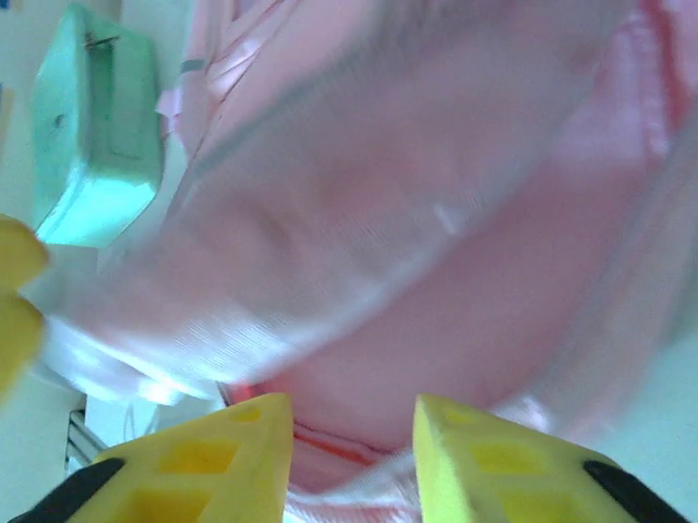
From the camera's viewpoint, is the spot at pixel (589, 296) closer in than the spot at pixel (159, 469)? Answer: no
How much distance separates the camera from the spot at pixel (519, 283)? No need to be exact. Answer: 22 centimeters
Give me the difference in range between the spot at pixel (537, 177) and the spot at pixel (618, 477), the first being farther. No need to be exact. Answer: 15 centimeters
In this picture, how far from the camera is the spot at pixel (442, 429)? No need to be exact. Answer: 7 centimeters
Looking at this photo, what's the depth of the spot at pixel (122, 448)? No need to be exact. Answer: 7 centimeters
